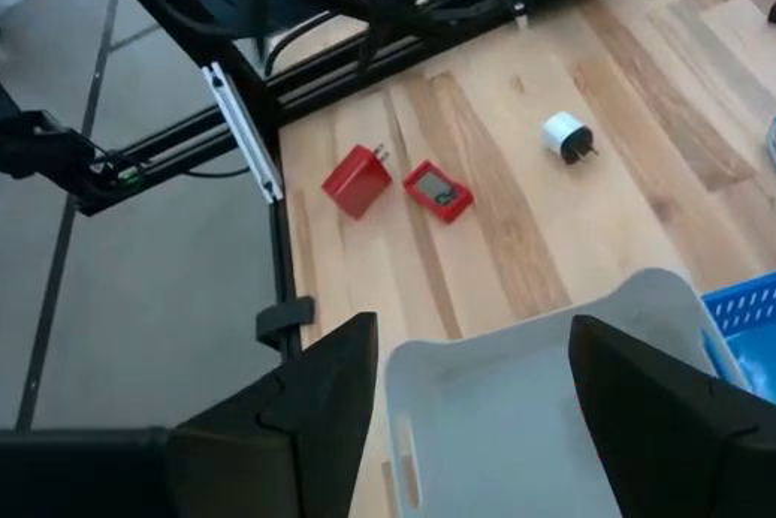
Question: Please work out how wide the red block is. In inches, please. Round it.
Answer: 2

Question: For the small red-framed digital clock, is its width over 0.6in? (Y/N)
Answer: Y

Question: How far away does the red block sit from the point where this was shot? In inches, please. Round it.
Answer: 18

